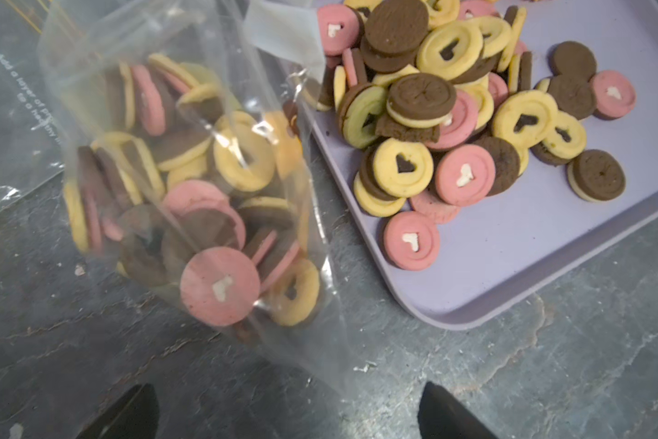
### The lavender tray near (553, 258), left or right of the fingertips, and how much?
Approximately 152 millimetres right.

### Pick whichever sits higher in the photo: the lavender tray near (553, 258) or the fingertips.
In the photo, the lavender tray near (553, 258) appears higher than the fingertips.

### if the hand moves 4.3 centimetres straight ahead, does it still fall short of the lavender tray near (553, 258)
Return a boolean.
true

